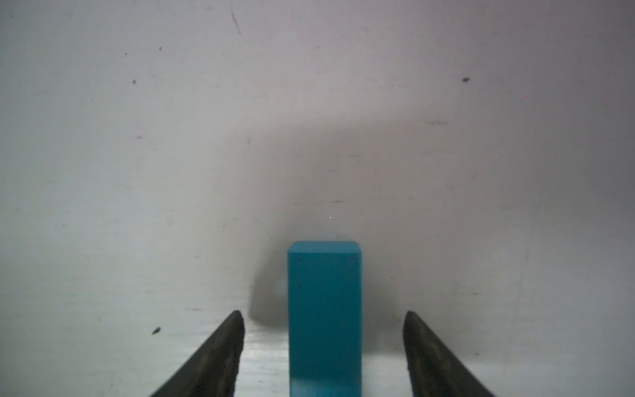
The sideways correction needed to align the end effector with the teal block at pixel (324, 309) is 0.2cm right.
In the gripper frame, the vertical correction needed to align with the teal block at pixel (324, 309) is 1.3cm up.
